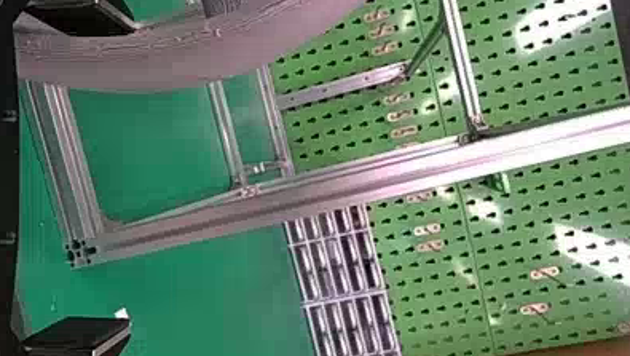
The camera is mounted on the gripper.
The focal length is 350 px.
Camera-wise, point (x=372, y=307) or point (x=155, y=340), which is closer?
point (x=155, y=340)
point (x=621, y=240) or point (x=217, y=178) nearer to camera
point (x=217, y=178)
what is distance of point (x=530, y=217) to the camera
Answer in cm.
101.5
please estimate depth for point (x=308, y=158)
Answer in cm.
106.3
